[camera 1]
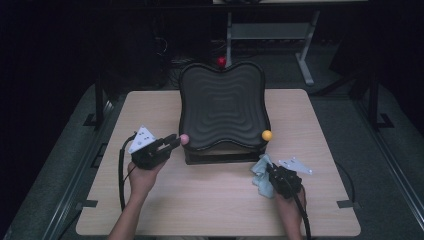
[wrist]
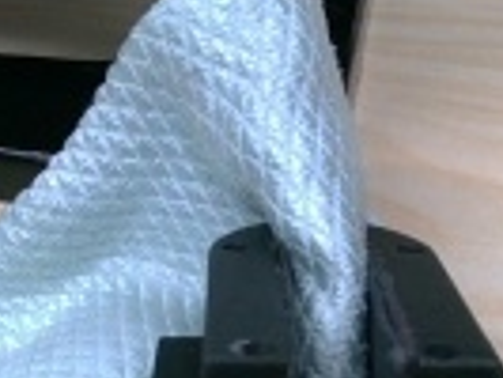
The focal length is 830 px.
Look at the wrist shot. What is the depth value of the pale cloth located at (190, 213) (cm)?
10.9 centimetres
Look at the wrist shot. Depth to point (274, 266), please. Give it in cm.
9.0 centimetres
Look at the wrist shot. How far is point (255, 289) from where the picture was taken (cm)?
8.5 centimetres
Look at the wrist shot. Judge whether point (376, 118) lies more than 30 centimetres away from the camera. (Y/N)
N
